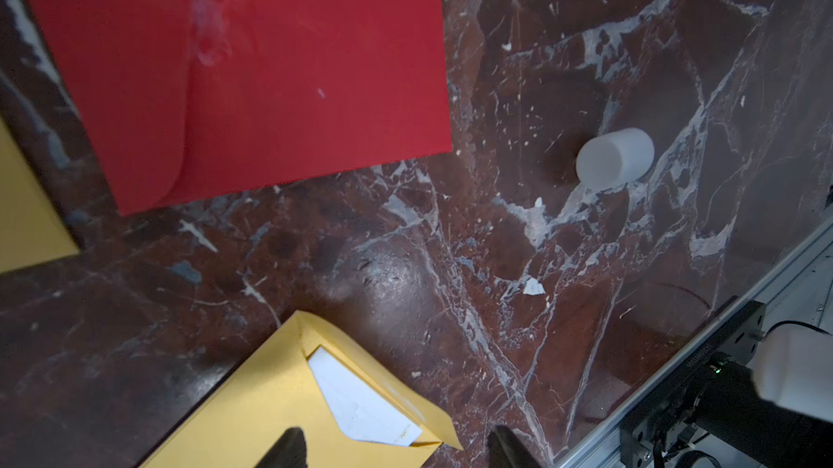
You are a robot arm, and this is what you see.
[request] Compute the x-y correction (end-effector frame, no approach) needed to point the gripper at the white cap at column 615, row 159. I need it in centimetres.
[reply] right 9.8 / up 6.6
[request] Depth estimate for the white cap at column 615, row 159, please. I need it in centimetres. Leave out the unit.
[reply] 13.9
